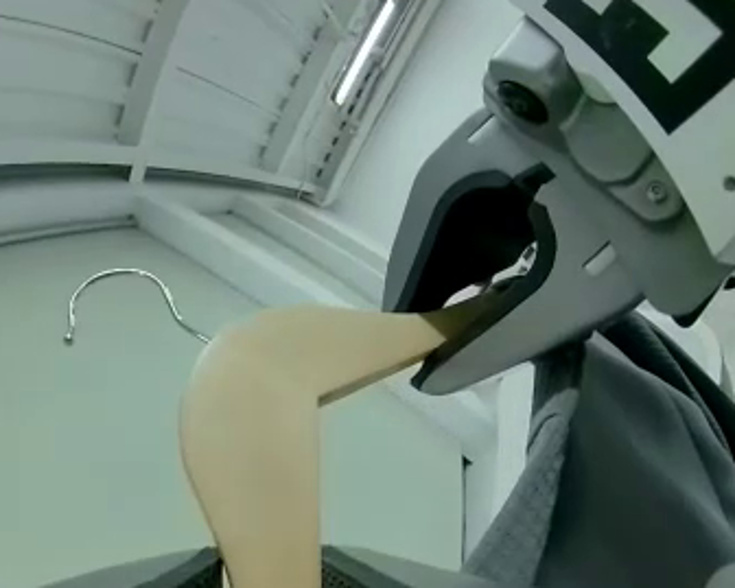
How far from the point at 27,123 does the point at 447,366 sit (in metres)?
1.90

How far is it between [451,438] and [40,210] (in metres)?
2.09

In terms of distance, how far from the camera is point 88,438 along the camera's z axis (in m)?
0.49

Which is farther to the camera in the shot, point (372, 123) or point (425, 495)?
point (372, 123)

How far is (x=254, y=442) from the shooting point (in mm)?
91

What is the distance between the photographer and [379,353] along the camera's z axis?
14.0cm

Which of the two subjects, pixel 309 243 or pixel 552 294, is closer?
pixel 552 294

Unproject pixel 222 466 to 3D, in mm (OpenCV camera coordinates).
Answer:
(-42, 51, 82)

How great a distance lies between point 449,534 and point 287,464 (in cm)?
112.3

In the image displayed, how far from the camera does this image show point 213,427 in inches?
3.49

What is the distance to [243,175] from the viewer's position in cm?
268.7

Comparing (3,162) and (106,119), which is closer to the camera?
(3,162)

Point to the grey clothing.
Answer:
[659,453]

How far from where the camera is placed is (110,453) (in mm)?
493

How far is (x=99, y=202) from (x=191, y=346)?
1.02 m

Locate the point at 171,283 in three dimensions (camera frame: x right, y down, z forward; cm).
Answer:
(-80.4, -8.2, 124.2)

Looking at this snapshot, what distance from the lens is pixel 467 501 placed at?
3.727 feet

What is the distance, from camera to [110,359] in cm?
71.2
